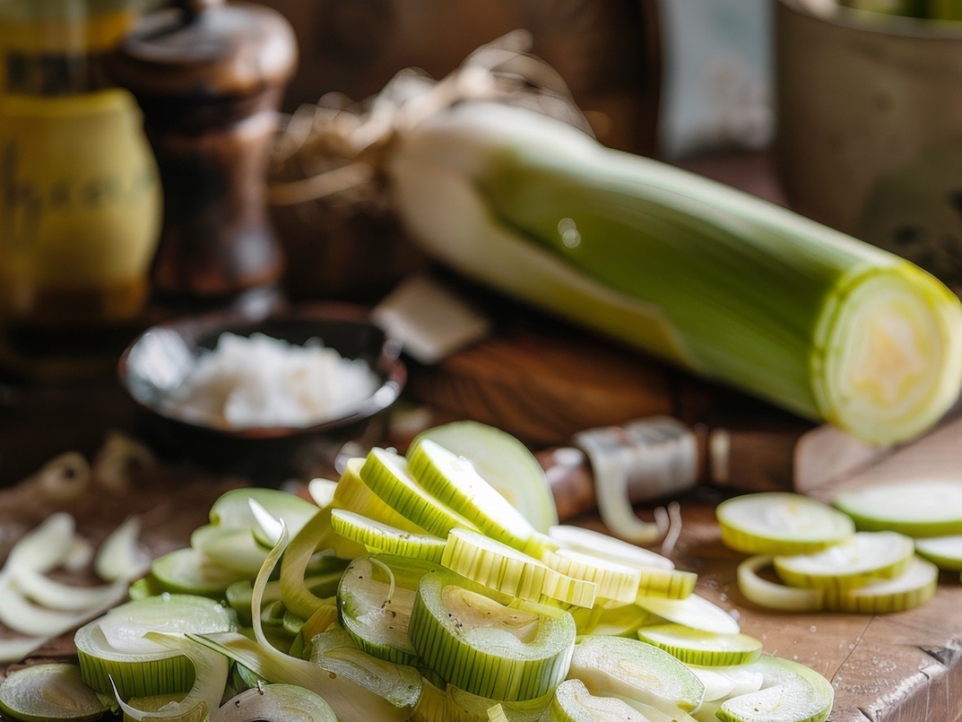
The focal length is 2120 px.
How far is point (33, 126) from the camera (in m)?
0.746
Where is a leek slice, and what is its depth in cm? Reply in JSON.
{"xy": [313, 675], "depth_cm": 53.6}
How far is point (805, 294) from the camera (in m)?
0.659
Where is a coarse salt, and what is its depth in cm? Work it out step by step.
Pixel: (273, 384)
Endpoints: (177, 387), (377, 381)
Size in pixels = sqrt((377 - 177)^2 + (387 - 381)^2) = 200 px
Real size ≈ 6.4 cm
Depth = focal length * real size / size in pixels = 2120 * 6.4 / 200 = 67.8 cm
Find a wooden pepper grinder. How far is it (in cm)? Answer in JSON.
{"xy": [210, 134], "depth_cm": 72.3}
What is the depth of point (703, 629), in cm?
56.1
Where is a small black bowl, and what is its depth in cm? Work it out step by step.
Pixel: (259, 444)
Endpoints: (130, 396), (403, 384)
Size in pixels = sqrt((403 - 130)^2 + (396 - 384)^2) = 273 px
Real size ≈ 8.8 cm
Depth = focal length * real size / size in pixels = 2120 * 8.8 / 273 = 68.3 cm
